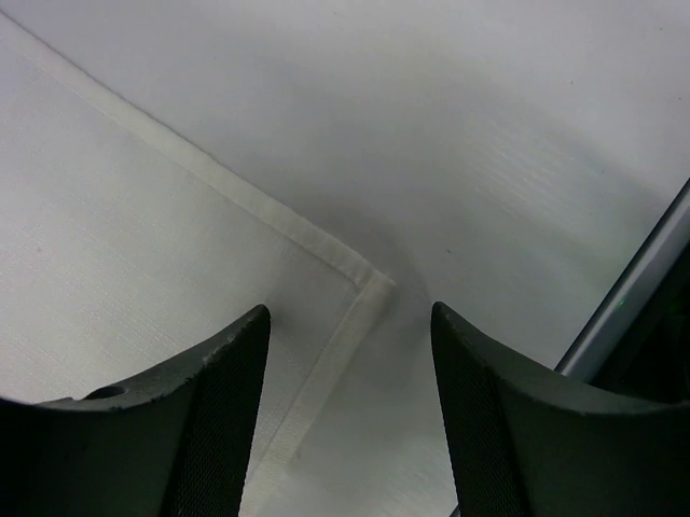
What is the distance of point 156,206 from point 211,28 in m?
0.073

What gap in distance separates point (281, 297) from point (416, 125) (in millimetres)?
82

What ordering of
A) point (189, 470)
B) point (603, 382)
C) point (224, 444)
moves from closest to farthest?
point (189, 470), point (224, 444), point (603, 382)

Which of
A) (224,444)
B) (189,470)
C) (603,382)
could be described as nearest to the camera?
(189,470)

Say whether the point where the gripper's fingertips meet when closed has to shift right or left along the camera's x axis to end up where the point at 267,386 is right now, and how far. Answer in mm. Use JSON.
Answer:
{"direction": "left", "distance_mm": 28}

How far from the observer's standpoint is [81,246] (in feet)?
0.514

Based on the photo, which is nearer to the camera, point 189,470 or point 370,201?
point 189,470

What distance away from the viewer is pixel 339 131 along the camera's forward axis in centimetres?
16.0

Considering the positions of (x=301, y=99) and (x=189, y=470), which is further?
(x=301, y=99)

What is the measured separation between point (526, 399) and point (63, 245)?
165 millimetres

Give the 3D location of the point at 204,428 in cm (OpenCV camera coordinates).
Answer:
(-3.1, 3.5, 8.7)

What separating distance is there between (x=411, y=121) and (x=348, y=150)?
0.026 meters

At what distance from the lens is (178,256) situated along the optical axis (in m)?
0.156

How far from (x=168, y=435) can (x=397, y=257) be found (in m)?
0.102

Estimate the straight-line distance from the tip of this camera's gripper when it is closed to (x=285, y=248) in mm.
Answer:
33

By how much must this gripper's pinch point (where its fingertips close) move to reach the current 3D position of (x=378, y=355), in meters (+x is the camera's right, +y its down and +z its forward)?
(0.012, 0.016, 0.003)

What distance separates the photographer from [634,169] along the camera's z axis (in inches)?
6.19

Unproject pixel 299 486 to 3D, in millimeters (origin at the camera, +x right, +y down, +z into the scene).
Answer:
(-18, 80, 149)

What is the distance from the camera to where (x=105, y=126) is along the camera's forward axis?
0.160m

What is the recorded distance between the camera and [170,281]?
155 millimetres

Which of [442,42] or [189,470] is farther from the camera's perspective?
[442,42]

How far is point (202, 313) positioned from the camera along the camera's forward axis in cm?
15.4

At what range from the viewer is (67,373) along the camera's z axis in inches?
6.02

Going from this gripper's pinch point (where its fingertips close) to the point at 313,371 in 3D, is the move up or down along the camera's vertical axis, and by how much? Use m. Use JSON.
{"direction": "down", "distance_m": 0.021}

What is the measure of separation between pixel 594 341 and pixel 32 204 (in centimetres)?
21.4

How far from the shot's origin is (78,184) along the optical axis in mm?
159

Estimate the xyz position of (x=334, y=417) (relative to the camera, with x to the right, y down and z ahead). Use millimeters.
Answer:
(-6, 56, 151)
